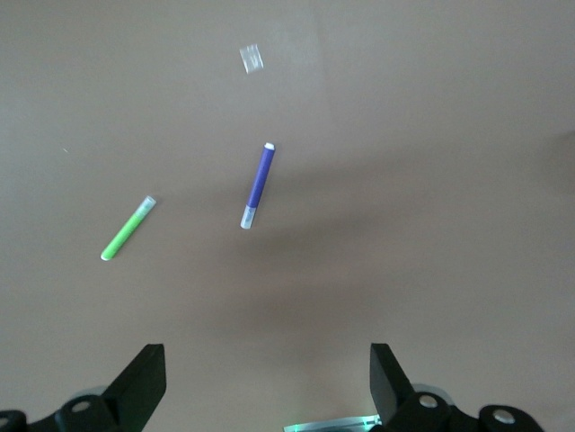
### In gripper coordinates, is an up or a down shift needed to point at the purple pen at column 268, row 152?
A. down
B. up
B. up

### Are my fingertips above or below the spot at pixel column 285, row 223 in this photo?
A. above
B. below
B. below

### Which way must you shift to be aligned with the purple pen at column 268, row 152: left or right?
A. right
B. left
B. left

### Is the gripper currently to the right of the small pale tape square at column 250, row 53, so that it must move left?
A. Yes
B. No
A. Yes

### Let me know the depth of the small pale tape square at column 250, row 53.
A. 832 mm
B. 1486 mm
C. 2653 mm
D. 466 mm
D. 466 mm

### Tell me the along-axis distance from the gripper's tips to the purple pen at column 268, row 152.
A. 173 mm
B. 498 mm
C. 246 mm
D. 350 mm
D. 350 mm

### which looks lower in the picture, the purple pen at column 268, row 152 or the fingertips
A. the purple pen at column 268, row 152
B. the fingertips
B. the fingertips

